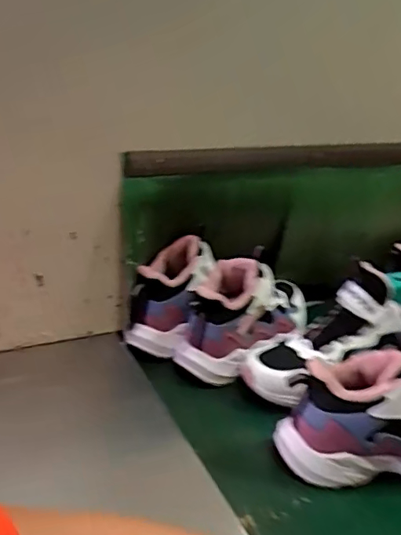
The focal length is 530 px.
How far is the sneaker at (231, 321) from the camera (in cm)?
70.9
